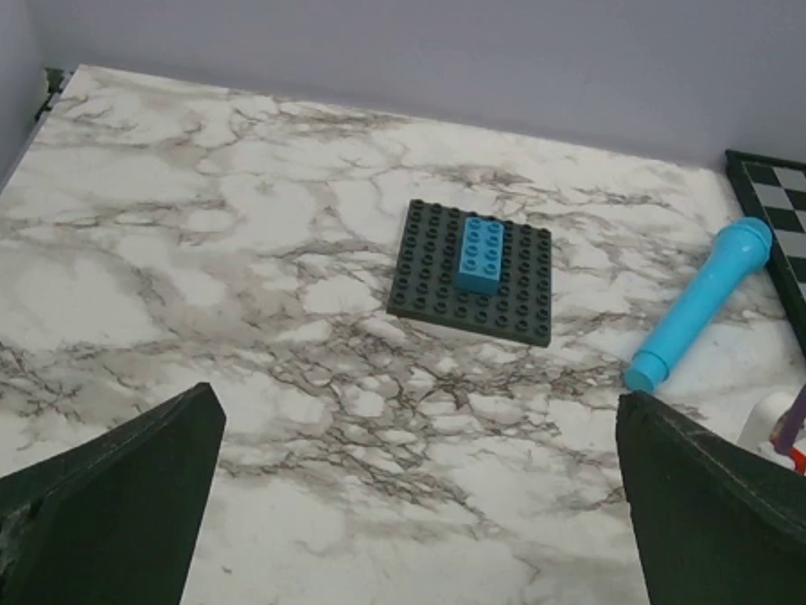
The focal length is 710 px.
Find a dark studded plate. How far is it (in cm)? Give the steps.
Position in the image: (514, 315)
Edges: (399, 256), (550, 288)
Size in pixels = √((550 − 399)² + (288 − 256)²) = 154 px
Real size ≈ 12.6 cm
Distance from the camera = focal length × real size / size in pixels = 710 × 12.6 / 154 = 58.1 cm
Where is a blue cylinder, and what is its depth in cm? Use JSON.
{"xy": [740, 248], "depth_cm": 61.1}
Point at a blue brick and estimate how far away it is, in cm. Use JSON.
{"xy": [481, 252], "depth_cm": 55.5}
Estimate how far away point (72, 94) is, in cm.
62.8
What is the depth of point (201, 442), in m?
0.14
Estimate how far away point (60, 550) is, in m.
0.09
